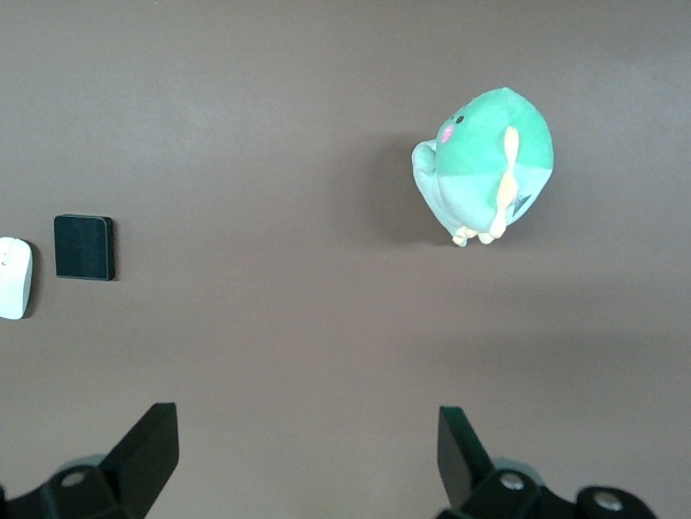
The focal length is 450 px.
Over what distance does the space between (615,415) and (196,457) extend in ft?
1.911

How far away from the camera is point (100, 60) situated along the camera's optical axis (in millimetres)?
548

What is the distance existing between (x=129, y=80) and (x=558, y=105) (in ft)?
1.740

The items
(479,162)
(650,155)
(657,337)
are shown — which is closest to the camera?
(479,162)

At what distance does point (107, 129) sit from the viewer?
562 millimetres

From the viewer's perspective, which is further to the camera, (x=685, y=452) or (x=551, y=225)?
(x=685, y=452)

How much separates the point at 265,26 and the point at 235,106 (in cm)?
10.1

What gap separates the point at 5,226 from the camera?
59.1 cm

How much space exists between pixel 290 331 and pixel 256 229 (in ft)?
0.471

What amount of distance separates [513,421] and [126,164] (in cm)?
61.7

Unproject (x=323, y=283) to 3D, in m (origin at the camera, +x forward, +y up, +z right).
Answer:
(0.583, -0.031, -0.029)

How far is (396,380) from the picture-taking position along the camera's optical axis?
60.1 cm

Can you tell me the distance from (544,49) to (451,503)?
543 mm

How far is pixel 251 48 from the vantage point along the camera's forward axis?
1.762ft

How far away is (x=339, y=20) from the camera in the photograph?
52.7cm

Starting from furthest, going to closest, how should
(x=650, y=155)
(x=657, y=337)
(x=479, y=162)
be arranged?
1. (x=657, y=337)
2. (x=650, y=155)
3. (x=479, y=162)

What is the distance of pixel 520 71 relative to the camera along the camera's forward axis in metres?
0.527

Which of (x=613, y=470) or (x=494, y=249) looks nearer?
(x=494, y=249)

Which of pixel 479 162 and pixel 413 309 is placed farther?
pixel 413 309

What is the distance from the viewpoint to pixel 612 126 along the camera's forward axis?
1.748 feet

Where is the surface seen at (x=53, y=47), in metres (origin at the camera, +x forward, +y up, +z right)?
(0.548, 0.267, -0.368)

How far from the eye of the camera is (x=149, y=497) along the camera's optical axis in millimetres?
127

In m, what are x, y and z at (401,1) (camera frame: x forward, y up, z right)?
(0.520, 0.305, 0.066)
